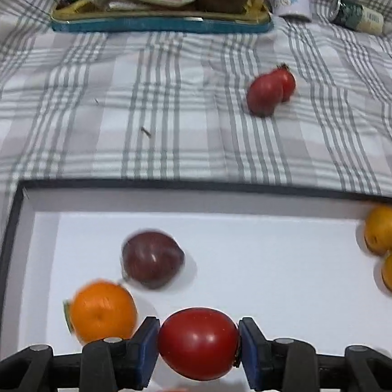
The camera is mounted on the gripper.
Grasp planning: width of the dark plum near [152, 259]?
[A] 2 cm [B] 4 cm
Answer: B
What's the camera's distance to the white box near [271, 219]?
[A] 28 cm [B] 60 cm
Answer: A
Order the red tomato near [197, 343] and the dark plum near [152, 259] by distance to the camera: which is closest?
[A] the red tomato [B] the dark plum
Answer: A
